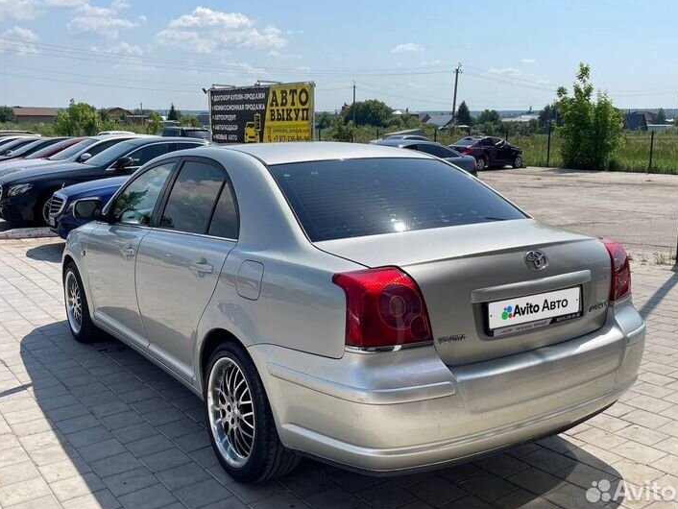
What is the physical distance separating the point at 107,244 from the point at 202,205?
1.36 meters

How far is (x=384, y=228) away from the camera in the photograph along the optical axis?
3.33 metres

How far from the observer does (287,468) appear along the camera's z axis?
11.0ft

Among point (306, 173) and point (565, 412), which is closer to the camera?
point (565, 412)

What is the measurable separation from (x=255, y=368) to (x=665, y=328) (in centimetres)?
430

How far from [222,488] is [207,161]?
6.17 feet

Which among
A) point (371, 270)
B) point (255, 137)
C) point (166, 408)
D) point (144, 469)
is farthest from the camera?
point (255, 137)

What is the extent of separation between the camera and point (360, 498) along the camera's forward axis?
3.37 meters

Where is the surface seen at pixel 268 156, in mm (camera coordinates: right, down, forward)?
(-405, -565, 3929)

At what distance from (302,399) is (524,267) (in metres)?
1.14

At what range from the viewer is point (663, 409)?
4.36m

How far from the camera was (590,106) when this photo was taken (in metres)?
29.7

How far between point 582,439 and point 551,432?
3.26 ft

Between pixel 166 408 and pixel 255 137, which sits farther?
pixel 255 137

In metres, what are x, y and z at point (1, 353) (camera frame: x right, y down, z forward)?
(-2.82, 0.83, 5.74)

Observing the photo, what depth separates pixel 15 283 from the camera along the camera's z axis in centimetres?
841

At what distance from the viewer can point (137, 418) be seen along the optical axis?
4381mm

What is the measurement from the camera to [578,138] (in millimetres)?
31141

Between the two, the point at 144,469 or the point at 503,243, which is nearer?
the point at 503,243

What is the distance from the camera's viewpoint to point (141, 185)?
5.05 m

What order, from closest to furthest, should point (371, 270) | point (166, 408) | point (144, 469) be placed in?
1. point (371, 270)
2. point (144, 469)
3. point (166, 408)

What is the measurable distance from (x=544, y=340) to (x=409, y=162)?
1.51 m

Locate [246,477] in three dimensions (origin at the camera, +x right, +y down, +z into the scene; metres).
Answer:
(-0.46, 1.12, 3.43)
